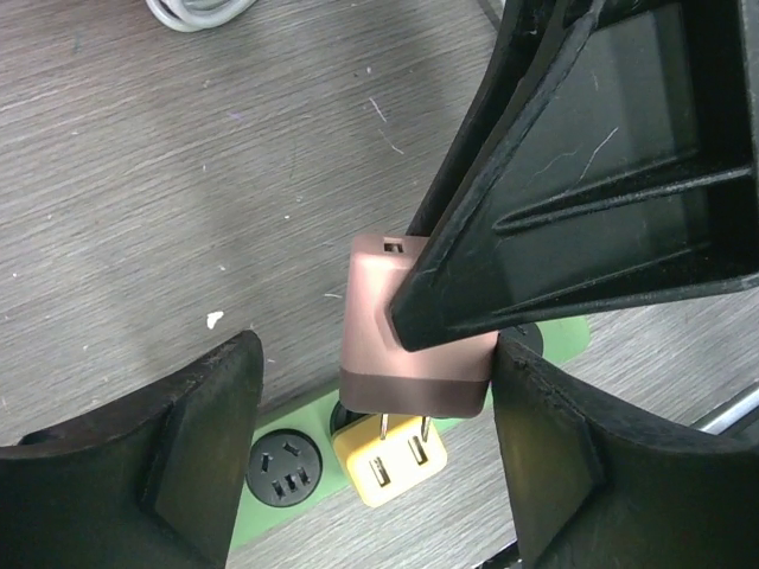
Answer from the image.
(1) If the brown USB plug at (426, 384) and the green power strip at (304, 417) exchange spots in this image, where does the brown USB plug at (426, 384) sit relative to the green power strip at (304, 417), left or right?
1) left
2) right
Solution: 1)
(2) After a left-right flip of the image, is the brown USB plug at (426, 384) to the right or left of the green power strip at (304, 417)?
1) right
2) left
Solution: 2)
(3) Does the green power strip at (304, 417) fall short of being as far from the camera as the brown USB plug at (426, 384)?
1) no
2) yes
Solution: 1)
